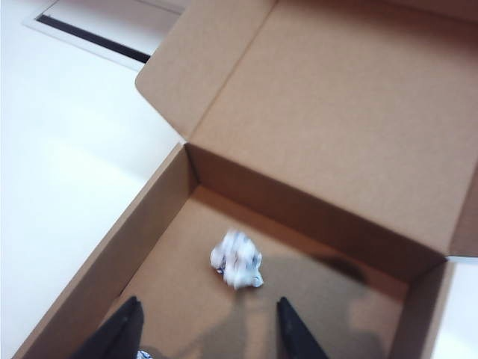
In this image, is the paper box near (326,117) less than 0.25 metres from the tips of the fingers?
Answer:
yes
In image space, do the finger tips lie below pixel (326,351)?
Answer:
no
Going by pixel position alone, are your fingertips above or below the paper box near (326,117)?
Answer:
below
